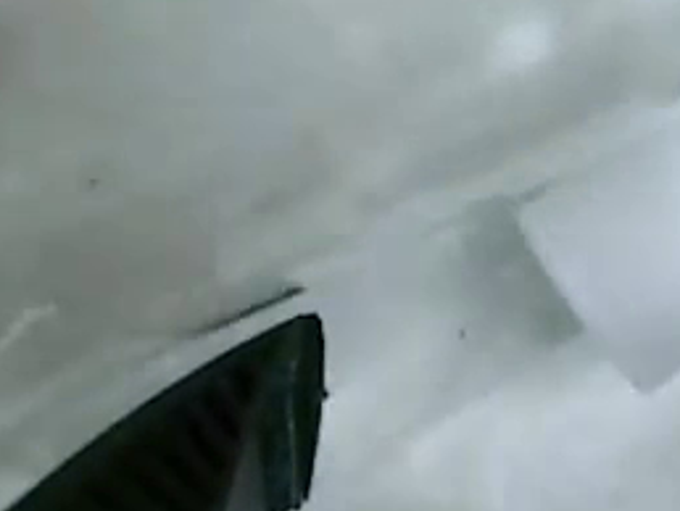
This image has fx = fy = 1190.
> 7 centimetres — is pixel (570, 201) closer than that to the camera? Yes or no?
no
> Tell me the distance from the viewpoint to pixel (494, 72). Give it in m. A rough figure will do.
0.12 metres
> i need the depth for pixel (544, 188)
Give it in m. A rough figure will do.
0.13 metres
